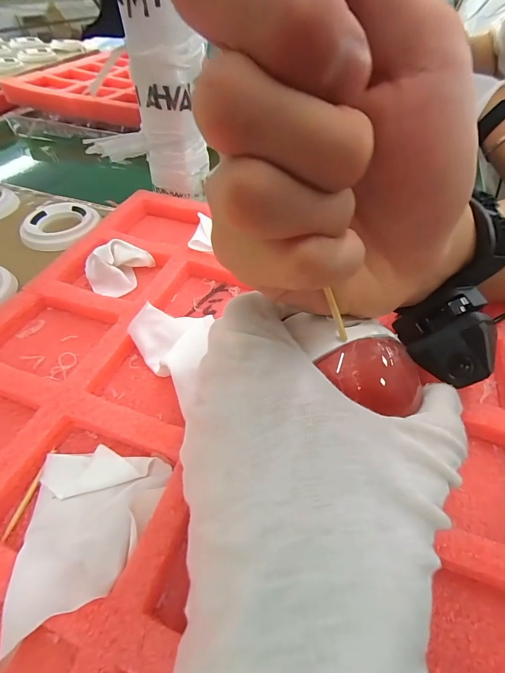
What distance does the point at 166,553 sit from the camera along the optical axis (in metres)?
0.131

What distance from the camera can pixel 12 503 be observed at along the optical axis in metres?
0.151

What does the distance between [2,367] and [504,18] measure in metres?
0.926

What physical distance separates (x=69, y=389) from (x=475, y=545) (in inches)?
8.01

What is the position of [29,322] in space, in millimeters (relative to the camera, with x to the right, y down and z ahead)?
(-152, -9, 226)

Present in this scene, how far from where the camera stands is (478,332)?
142 millimetres

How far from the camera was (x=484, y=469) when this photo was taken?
0.171 m

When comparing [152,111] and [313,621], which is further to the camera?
[152,111]

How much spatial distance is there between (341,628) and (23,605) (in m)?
0.109

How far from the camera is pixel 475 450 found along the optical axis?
178 millimetres

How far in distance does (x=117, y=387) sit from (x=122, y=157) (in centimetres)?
23.9

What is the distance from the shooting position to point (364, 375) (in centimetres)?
14.2

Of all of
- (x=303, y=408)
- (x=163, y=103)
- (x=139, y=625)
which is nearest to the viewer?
(x=303, y=408)

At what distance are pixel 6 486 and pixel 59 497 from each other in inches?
0.87

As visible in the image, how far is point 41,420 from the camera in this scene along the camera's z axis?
165 mm

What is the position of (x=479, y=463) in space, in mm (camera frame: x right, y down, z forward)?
(119, 66, 173)

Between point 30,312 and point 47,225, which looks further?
point 47,225

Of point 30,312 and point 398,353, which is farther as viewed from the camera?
point 30,312

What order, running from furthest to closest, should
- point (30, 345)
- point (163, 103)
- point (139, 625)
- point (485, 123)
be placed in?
point (485, 123)
point (163, 103)
point (30, 345)
point (139, 625)

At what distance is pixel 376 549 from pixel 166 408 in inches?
5.16

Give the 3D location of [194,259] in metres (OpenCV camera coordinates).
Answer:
(-0.045, -0.060, 0.257)

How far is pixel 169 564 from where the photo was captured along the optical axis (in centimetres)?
12.9

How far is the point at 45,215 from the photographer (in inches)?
12.65
